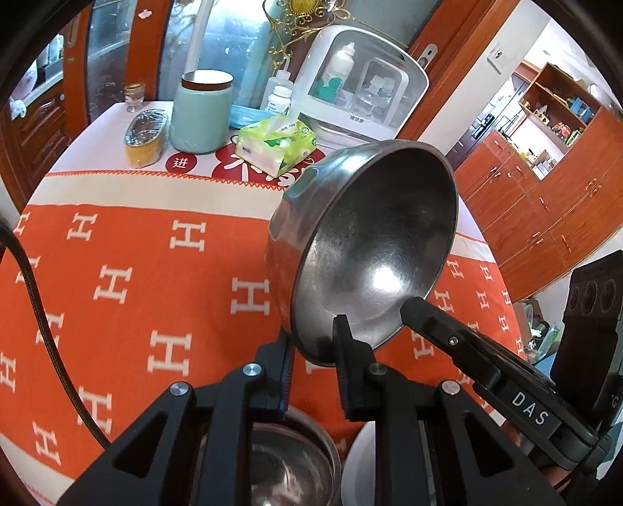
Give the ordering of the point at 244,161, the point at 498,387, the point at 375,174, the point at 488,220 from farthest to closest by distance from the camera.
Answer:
the point at 488,220 → the point at 244,161 → the point at 375,174 → the point at 498,387

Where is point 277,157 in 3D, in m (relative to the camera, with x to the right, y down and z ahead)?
(-0.054, -0.175, 0.364)

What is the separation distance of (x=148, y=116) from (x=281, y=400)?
0.496m

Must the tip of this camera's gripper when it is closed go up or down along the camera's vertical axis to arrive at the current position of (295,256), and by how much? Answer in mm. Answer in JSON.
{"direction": "up", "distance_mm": 37}

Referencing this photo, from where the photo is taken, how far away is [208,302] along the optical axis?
25.0 cm

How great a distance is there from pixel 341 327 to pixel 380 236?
0.210ft

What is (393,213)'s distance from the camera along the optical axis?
132mm

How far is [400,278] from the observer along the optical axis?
0.148m

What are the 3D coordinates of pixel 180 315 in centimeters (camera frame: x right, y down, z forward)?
(-14.1, 5.5, 23.0)

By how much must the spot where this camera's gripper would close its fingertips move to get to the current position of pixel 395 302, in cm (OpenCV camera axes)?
(5.7, -0.9, 2.1)

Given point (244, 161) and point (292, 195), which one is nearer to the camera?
point (292, 195)

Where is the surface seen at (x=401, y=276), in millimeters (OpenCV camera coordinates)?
(59, 8, 148)

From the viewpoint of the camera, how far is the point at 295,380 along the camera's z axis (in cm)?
24.2

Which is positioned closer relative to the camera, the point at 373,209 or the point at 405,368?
the point at 373,209

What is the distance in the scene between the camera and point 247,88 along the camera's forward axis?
0.473 m

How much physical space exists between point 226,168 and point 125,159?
0.195m

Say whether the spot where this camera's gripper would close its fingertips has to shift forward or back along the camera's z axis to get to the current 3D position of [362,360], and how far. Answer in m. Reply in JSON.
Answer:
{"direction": "back", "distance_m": 0.046}

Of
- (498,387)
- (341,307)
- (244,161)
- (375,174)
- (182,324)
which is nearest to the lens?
(498,387)

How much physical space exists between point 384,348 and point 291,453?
200mm

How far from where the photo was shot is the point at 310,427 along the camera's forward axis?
17.1 cm

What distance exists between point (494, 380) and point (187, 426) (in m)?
0.117

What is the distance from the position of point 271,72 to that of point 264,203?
379 mm

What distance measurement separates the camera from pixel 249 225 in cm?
32.5

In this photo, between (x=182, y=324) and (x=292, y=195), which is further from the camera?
(x=182, y=324)

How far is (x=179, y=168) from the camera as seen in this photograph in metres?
0.333

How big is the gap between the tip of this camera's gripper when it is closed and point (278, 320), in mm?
149

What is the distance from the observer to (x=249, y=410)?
63mm
